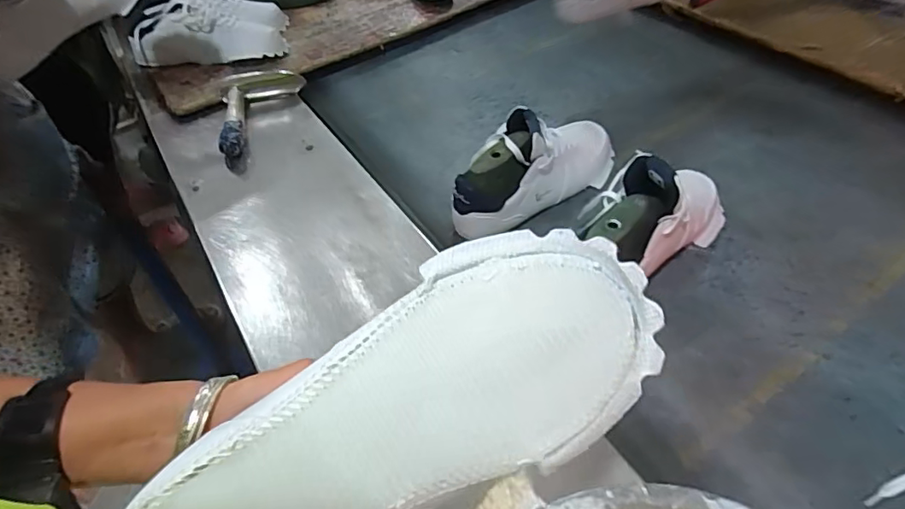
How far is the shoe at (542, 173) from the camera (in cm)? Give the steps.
Opposite edges: (451, 212), (609, 137)
Real span across the view: about 23.7 cm
Span in the image = sqrt((609 - 451)^2 + (212 - 137)^2) = 175 px
Focal length: about 530 px
Distance from the camera = focal length * real span / span in the image = 530 * 23.7 / 175 = 71.8 cm
